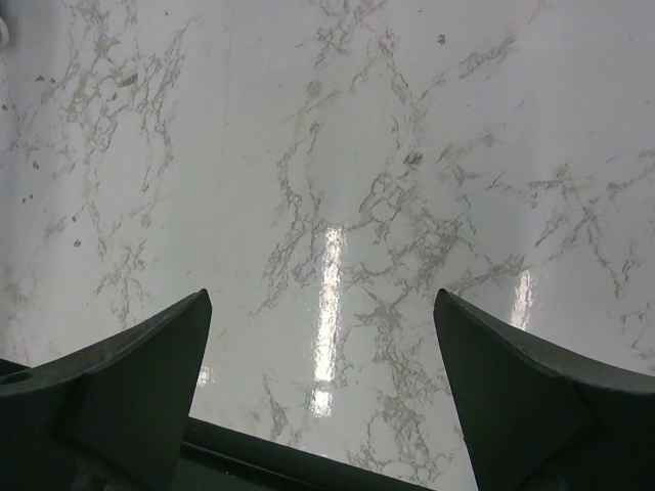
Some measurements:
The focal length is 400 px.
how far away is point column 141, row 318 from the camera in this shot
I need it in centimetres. 36.9
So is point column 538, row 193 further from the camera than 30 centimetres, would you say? no
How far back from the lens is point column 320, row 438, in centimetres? 30.4
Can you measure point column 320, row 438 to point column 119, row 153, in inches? 12.3
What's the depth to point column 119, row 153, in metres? 0.378
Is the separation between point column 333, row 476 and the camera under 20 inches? yes
